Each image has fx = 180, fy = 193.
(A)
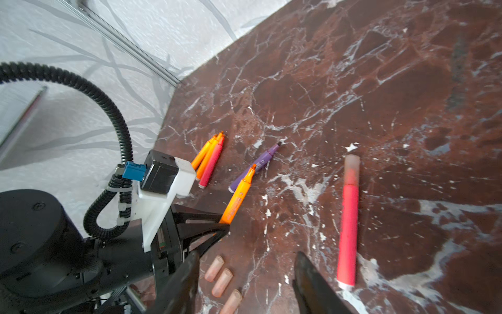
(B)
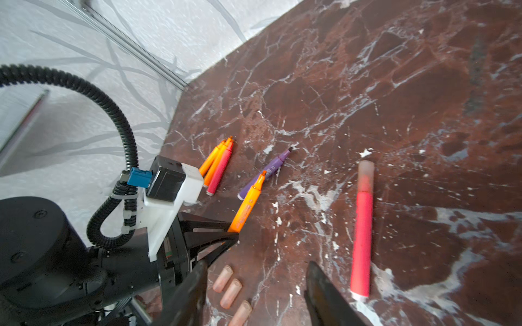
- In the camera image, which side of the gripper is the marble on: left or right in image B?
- Right.
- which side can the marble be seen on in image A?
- Right.
